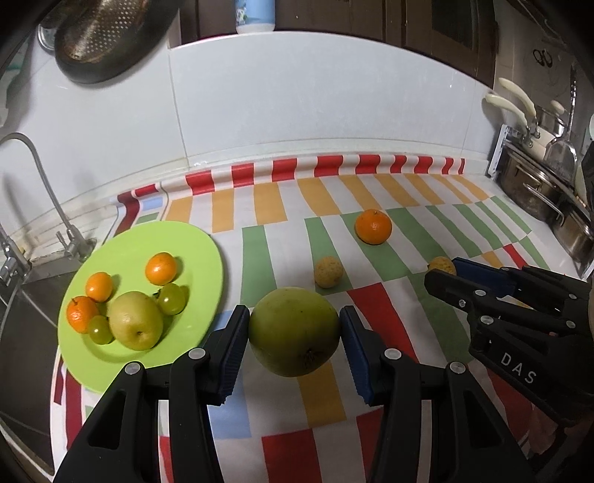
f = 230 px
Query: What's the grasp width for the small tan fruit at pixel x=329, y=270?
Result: 2.6 cm wide.
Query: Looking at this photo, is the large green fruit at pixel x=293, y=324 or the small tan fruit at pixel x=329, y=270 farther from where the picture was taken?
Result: The small tan fruit is farther.
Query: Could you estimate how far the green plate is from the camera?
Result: Roughly 24.8 cm from the viewpoint.
